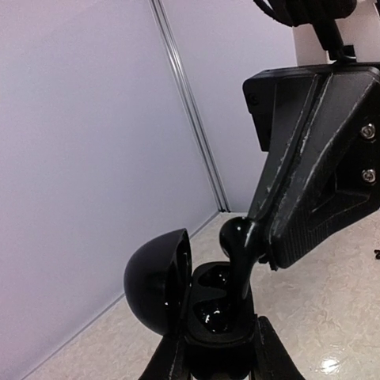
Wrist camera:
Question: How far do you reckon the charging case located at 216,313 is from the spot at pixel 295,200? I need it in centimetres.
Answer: My estimate is 4.0 centimetres.

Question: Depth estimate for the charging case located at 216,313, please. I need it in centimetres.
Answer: Roughly 7.5 centimetres from the viewpoint.

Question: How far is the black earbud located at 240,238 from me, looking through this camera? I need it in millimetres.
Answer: That's 79 millimetres.

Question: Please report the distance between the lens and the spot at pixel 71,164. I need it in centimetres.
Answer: I'd estimate 65.0 centimetres.

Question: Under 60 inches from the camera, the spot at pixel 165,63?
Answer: yes

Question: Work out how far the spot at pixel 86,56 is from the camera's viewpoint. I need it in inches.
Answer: I'd estimate 26.6 inches.

